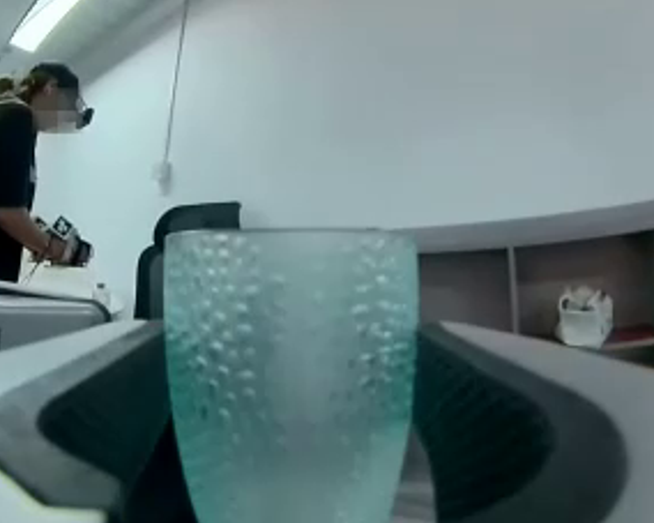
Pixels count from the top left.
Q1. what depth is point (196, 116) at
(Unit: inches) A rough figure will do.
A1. 52 in.

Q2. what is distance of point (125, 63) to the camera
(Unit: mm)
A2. 1682 mm.

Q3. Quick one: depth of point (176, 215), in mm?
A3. 1117 mm.

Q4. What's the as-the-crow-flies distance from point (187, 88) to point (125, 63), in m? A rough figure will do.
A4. 0.81 m.

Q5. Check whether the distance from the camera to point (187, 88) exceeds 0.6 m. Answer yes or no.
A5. Yes.

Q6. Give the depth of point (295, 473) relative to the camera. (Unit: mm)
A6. 114 mm.

